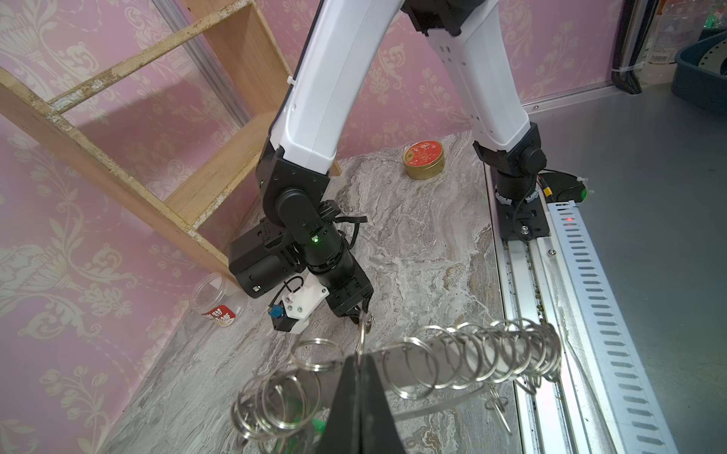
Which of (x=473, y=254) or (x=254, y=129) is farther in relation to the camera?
(x=254, y=129)

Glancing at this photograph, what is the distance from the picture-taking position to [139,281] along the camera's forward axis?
1.927 ft

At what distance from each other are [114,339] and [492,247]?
0.779 m

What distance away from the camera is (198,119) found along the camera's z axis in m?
0.749

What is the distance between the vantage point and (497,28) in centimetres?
26.6

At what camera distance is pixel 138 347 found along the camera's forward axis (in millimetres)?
574

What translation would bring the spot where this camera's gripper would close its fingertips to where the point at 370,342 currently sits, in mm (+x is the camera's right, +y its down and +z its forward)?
(17, 133, 327)

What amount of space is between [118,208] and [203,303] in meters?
0.281

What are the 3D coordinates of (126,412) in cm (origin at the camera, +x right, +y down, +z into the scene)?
(-47.5, 36.1, 51.7)

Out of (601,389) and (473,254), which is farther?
(473,254)

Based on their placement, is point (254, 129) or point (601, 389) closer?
point (601, 389)

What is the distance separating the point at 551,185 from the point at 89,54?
3.160ft

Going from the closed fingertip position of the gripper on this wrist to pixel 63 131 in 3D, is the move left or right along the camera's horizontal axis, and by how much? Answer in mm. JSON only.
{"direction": "left", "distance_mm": 366}

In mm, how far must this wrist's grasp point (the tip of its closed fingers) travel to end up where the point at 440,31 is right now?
309

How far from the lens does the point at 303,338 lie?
1.545 feet

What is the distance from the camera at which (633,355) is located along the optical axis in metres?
0.293

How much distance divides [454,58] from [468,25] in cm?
3.7

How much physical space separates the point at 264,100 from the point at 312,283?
0.533m

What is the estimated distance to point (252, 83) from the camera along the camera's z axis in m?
0.655

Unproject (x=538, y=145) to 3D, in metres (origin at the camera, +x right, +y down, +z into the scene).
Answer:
(0.269, -0.109, 0.384)

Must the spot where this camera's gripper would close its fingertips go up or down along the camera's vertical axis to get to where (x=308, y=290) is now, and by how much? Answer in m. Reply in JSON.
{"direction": "down", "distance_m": 0.041}

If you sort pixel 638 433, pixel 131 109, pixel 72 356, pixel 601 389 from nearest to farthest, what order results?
1. pixel 638 433
2. pixel 601 389
3. pixel 72 356
4. pixel 131 109

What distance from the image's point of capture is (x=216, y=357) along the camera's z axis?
519 mm

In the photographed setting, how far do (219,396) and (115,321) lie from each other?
295mm

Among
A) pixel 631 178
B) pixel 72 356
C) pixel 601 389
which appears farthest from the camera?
pixel 72 356

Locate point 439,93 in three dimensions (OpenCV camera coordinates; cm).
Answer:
(21.1, -32.2, 68.0)

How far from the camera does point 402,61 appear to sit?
0.652m
